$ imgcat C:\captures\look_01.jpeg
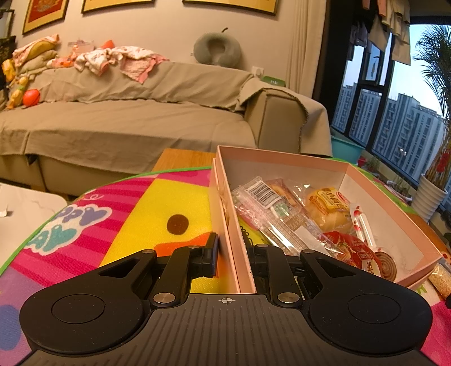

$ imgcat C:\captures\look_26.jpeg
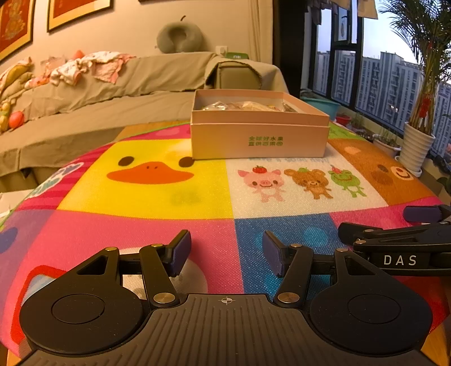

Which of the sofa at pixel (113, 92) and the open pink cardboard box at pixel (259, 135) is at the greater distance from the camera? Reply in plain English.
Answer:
The sofa, by depth.
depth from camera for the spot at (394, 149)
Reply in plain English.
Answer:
Approximately 154.8 cm.
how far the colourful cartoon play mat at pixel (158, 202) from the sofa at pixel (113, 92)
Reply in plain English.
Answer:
About 140.0 cm apart.
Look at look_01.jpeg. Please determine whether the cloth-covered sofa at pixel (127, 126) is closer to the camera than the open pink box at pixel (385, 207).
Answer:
No
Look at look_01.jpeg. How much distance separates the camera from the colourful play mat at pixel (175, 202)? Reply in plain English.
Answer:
Estimated at 23.7 cm.
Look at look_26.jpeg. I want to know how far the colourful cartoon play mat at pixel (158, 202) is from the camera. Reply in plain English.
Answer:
20.7 cm or so.
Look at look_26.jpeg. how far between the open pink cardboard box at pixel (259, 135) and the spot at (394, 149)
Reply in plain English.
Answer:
Somewhere around 205.1 cm.
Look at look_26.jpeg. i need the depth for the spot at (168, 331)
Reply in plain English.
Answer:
The camera is 4.7 cm from the spot at (168, 331).
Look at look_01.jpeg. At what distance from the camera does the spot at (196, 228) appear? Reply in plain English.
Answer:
It's about 20.7 cm away.
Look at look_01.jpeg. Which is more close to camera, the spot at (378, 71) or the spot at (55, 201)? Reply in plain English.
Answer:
The nearer one is the spot at (55, 201).
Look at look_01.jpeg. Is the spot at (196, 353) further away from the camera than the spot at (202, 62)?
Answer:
No
